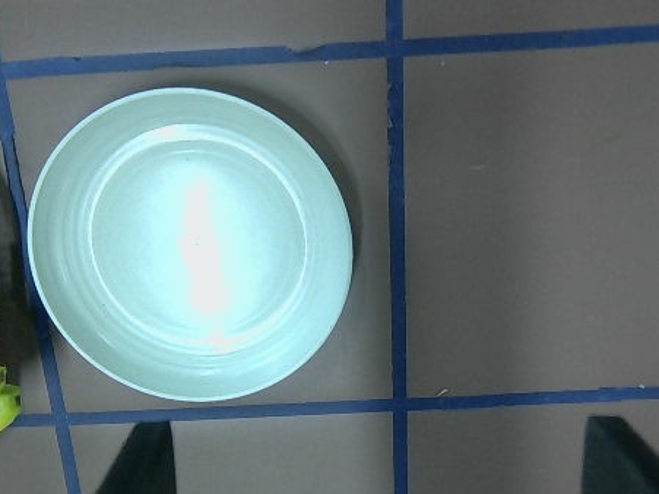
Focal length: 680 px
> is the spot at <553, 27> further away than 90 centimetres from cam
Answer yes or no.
no
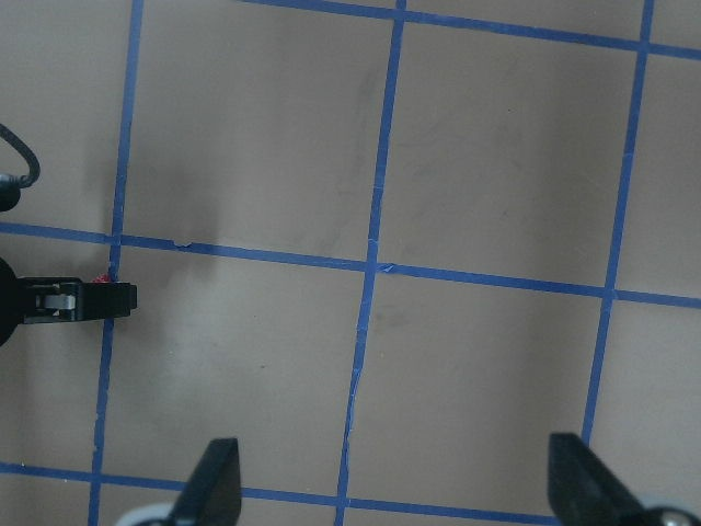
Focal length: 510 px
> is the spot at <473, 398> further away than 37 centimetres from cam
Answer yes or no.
yes
